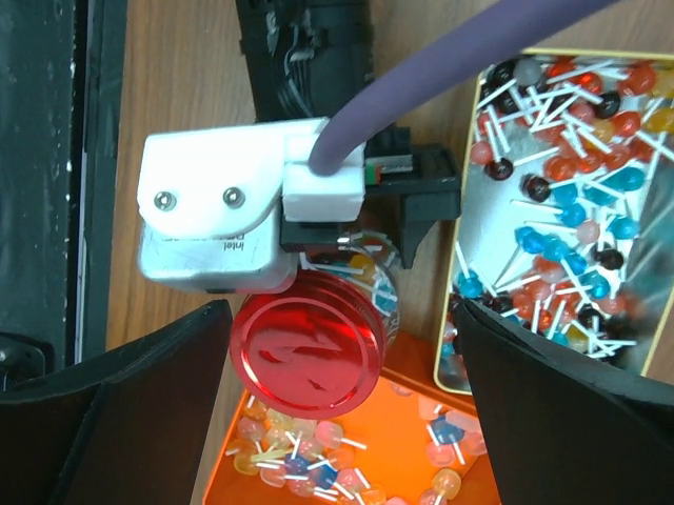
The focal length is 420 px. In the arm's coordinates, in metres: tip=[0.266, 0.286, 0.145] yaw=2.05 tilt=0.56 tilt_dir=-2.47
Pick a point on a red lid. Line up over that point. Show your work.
Red lid: pixel (308, 344)
Going straight down, the gripper lands at: (342, 304)
Offset right in the picture ≈ -0.013 m
Offset up in the picture ≈ -0.016 m
Picture right, in the arm's axes = (cos(yaw), sin(yaw)) = (cos(2.05), sin(2.05)) = (-0.461, 0.887)
Picture up, in the arm's axes = (-sin(yaw), cos(yaw)) = (-0.887, -0.461)
Move = offset right × picture right + offset up × picture up = -0.013 × (-0.461, 0.887) + (-0.016) × (-0.887, -0.461) = (0.020, -0.004) m
Target = tip + move = (0.266, 0.286) + (0.020, -0.004) = (0.286, 0.282) m
Length of the move = √(0.020² + (-0.004)²) = 0.02040 m
Lined up already (within 0.02 m)? 0.02040 ≥ 0.02, so no
